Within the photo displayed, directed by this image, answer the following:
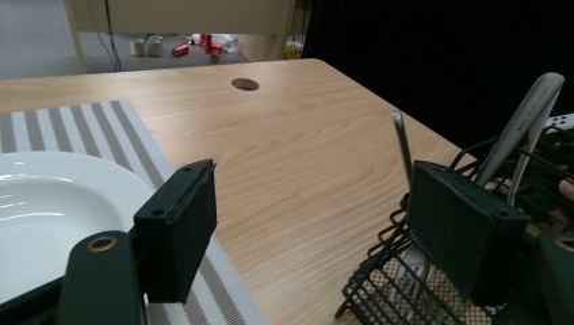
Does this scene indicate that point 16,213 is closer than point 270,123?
Yes

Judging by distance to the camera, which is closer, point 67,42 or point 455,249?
point 455,249

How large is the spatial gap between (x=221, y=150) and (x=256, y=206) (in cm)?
9.8

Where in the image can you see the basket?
(393, 290)

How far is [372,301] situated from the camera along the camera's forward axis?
22.6 centimetres

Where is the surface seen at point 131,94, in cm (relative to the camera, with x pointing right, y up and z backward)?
(-22.5, 10.0, -42.5)

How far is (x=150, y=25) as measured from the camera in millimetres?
1502

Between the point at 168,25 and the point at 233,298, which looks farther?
the point at 168,25

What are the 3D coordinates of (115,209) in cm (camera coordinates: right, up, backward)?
(-13.8, -3.7, -23.5)

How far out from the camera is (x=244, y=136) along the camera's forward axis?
39.7cm

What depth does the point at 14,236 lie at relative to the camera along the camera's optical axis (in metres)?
0.225

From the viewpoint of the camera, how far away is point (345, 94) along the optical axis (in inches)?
22.48

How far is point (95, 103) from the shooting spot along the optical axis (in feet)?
1.272

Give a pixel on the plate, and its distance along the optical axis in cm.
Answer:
[46,203], 24.0 cm

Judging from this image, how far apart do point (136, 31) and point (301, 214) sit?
5.209ft

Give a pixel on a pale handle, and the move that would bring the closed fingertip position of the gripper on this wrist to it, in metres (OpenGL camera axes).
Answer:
(520, 127), offset (0.136, 0.029, -0.068)

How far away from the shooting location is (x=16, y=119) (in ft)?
1.100

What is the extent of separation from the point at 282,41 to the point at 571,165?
1882mm

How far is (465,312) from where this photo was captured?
254mm

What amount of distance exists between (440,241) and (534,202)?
0.316 metres
